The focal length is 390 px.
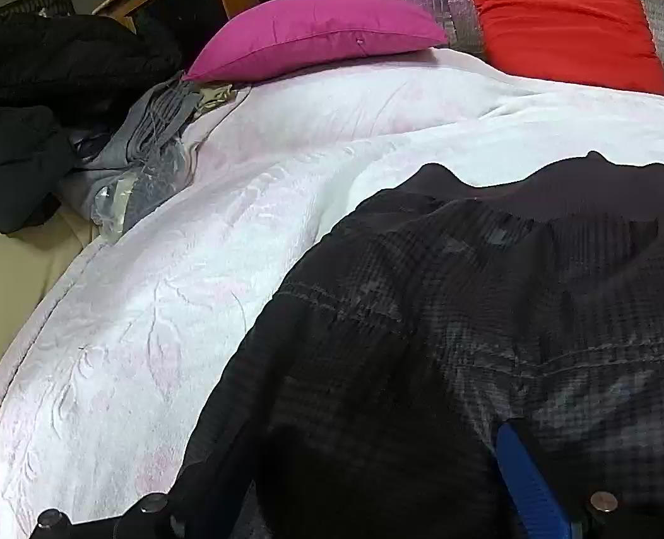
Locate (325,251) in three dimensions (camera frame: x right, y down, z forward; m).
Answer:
(-0.003, -0.008, 0.177)

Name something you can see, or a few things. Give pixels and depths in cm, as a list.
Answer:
- red cushion (558, 23): 55.0 cm
- pink pillow (312, 34): 46.3 cm
- bed (137, 344): 26.8 cm
- grey garment (149, 130): 49.5 cm
- black jacket (535, 344): 11.8 cm

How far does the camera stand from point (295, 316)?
150mm

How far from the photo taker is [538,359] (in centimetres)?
11.3

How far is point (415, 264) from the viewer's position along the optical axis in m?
0.160

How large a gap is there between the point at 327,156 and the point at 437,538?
404mm

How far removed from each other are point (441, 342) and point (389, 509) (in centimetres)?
6.1

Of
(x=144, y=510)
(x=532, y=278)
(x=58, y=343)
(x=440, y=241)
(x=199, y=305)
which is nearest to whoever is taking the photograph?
(x=144, y=510)

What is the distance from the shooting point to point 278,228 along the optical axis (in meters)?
0.322

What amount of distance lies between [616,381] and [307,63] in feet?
1.851

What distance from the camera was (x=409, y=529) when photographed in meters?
0.088

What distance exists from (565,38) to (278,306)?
758 mm

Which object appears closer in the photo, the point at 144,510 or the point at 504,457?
the point at 144,510

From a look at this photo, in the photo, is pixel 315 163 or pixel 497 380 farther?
pixel 315 163

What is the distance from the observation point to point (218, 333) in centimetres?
24.3

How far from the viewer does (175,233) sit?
401 mm

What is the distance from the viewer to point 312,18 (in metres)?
0.456

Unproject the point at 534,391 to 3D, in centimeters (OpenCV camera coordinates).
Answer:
(6.5, 3.8, 10.8)
